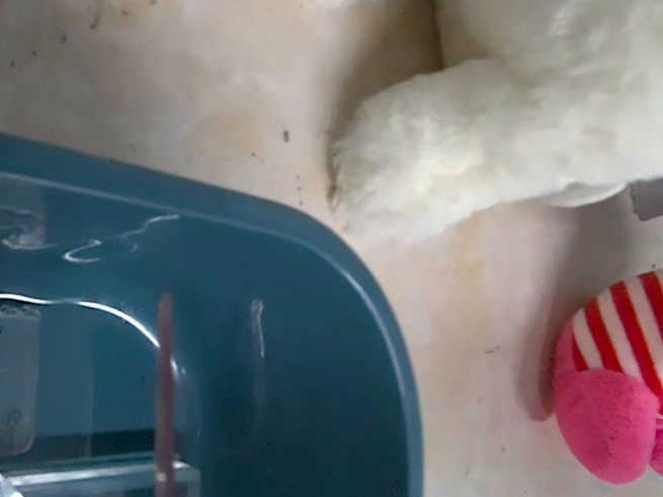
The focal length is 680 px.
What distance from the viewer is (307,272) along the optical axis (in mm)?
135

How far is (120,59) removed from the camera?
6.70 inches

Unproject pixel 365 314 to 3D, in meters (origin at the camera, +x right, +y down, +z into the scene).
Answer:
(0.005, 0.012, 0.139)

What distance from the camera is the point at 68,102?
0.520 ft

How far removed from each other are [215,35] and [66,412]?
0.353ft

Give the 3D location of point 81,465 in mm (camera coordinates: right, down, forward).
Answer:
(-61, 49, 154)

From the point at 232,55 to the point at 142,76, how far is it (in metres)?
0.033

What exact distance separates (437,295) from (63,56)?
0.557ft

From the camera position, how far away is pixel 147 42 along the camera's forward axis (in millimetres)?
177

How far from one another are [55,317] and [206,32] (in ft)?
0.294

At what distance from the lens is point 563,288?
0.354 metres

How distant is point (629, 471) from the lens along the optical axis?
1.011ft

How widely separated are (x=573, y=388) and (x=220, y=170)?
0.636 feet

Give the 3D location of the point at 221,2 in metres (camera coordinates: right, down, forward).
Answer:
(-0.034, -0.067, 0.197)

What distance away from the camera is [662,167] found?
0.692 feet

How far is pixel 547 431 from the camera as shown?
343mm

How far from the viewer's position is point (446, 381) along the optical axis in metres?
0.281
